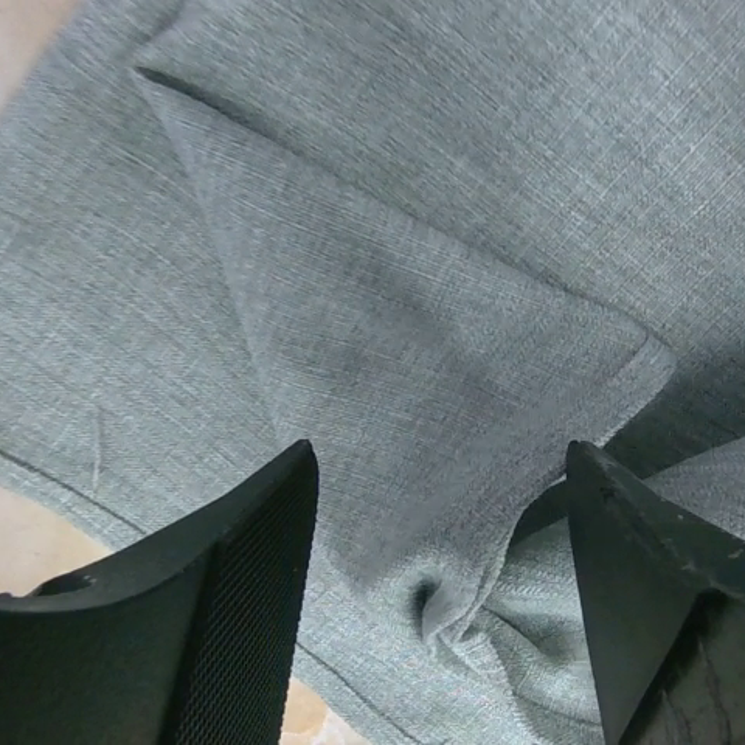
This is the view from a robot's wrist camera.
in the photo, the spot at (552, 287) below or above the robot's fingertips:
above
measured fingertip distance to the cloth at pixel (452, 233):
5.6 centimeters
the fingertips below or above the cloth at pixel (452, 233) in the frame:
below
